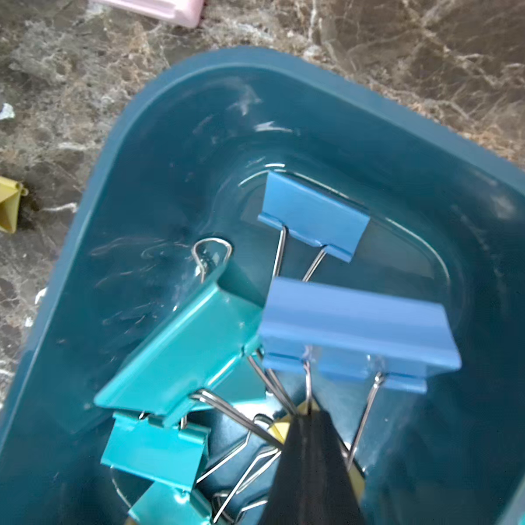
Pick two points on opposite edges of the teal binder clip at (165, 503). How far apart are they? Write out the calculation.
Actual size ≈ 3.9 cm
Opposite edges: (134, 503), (210, 503)
Apparent size = 210 − 134 = 76 px
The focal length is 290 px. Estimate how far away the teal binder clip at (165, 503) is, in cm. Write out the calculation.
Depth = focal length × actual size ÷ apparent size = 290 × 3.9 ÷ 76 = 14.9 cm
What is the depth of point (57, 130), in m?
0.170
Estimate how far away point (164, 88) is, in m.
0.096
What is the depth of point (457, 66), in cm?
14.5
